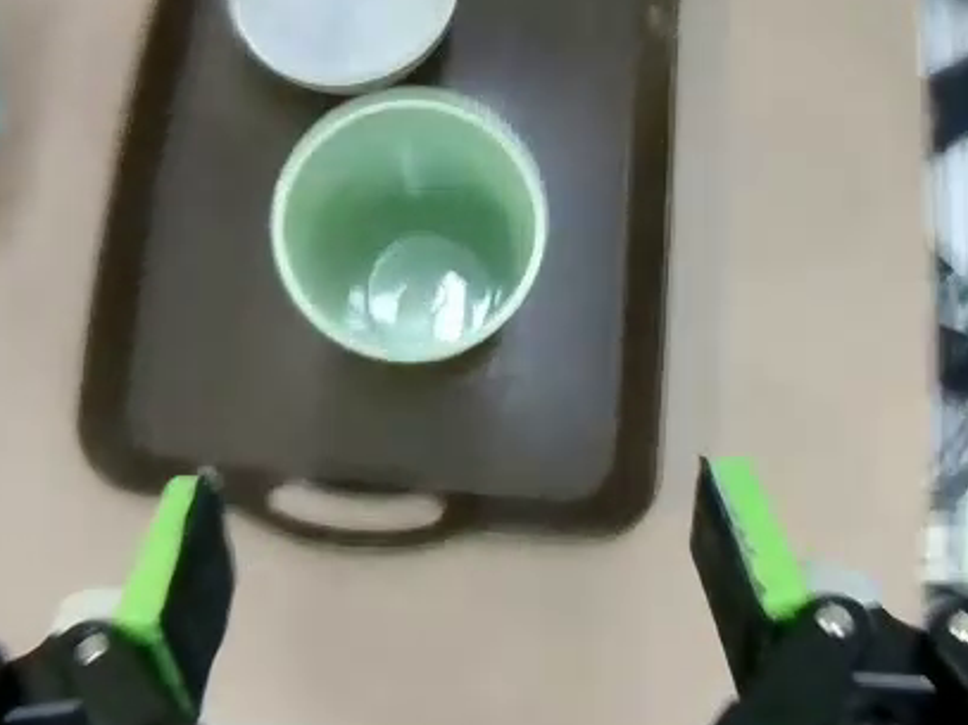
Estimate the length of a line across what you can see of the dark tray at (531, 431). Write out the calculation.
Actual span: about 28.4 cm
Edge pixels: (119, 159), (668, 183)
Span in pixels = sqrt((668 - 119)^2 + (183 - 159)^2) = 550 px
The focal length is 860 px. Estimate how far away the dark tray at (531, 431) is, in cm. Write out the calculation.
Distance from the camera = focal length * actual span / span in pixels = 860 * 28.4 / 550 = 44.4 cm
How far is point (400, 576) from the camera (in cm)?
40.0
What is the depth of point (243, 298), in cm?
42.2
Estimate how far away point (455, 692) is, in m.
0.388
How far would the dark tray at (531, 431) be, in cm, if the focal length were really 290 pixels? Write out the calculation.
Distance from the camera = focal length * actual span / span in pixels = 290 * 28.4 / 550 = 15.0 cm
